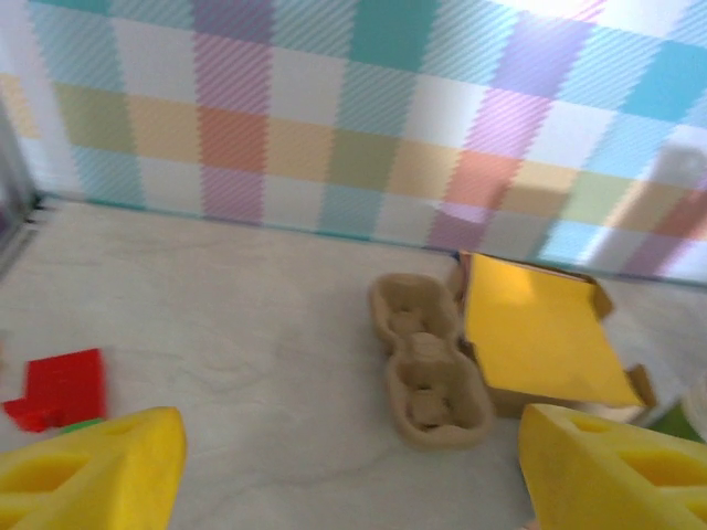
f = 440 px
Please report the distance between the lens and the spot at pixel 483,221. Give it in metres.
approximately 0.673 m
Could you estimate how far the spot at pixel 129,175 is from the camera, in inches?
approximately 24.2 in
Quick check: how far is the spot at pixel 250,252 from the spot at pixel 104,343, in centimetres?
approximately 21.7 cm
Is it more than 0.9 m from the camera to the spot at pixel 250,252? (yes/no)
no
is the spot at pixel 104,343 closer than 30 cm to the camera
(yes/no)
no
